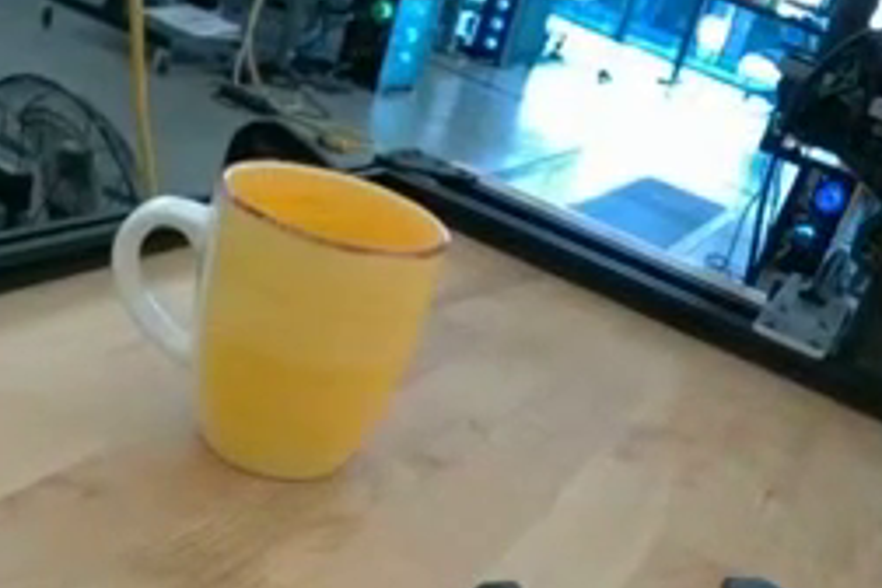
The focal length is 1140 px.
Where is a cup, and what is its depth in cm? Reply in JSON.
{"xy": [316, 250], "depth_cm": 38.4}
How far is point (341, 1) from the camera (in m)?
4.64
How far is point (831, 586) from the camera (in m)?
0.51
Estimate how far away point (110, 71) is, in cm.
432.2
